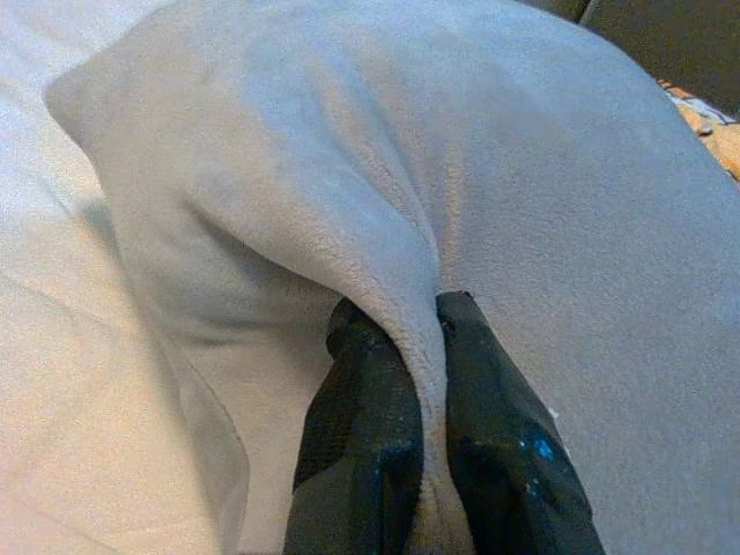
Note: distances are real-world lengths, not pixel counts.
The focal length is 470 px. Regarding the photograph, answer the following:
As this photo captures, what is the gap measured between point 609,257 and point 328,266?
0.077m

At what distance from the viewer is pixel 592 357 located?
0.344ft

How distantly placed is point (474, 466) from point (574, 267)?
70 mm

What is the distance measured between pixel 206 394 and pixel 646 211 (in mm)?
137

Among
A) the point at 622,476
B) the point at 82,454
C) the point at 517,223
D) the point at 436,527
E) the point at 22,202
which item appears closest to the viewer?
the point at 436,527

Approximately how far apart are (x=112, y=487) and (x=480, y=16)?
0.225m

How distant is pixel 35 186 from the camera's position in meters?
0.304

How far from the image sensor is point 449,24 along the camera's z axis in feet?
0.472

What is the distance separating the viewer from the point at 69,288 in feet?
0.838

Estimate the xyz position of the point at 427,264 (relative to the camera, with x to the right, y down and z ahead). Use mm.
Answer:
(9, -3, 83)

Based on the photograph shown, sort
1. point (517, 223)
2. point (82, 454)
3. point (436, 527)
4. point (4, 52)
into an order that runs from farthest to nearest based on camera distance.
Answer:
1. point (4, 52)
2. point (82, 454)
3. point (517, 223)
4. point (436, 527)

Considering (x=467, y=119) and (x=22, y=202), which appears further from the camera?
(x=22, y=202)

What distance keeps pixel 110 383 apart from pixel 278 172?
7.31 inches

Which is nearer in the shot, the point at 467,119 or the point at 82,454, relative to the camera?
the point at 467,119

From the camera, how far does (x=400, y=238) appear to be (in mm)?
82

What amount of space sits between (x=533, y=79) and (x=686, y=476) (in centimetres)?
10.9

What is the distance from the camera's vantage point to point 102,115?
181 millimetres

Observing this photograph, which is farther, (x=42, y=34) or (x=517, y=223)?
(x=42, y=34)

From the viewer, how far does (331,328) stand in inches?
3.02

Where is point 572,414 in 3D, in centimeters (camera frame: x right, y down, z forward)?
(4.0, 2.8, 9.8)

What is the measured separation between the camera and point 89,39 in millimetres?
473

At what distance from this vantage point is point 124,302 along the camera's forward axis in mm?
257

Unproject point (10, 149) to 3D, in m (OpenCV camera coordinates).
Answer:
(-0.253, -0.090, 0.324)
